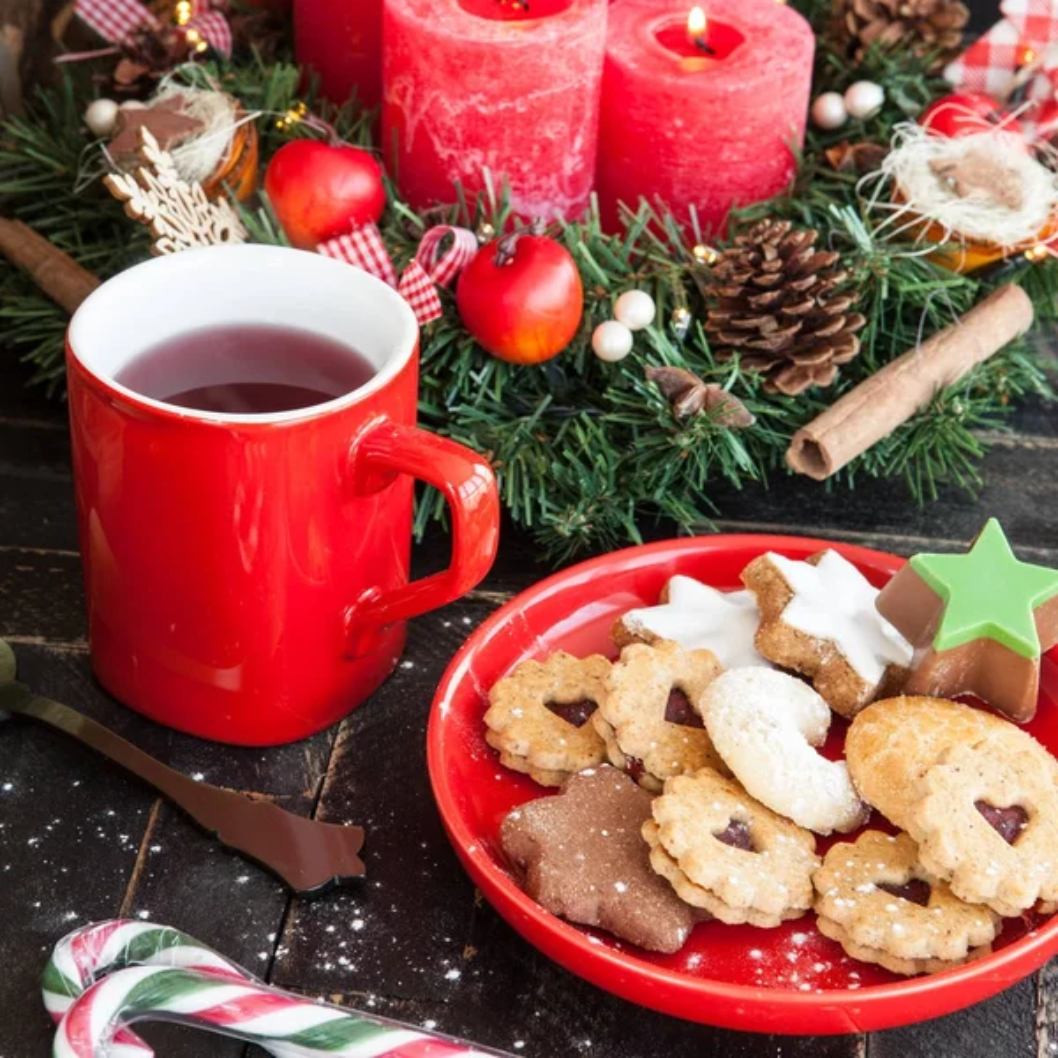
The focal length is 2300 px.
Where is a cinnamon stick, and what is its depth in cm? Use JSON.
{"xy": [908, 385], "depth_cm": 64.8}
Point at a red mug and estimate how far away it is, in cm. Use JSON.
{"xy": [258, 503], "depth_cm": 53.7}
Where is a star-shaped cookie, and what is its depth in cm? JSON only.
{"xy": [596, 861], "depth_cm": 51.7}
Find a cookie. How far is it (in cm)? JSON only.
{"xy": [914, 746], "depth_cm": 52.7}
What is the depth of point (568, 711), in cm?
56.6
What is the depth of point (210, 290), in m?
0.579
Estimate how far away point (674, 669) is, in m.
0.554
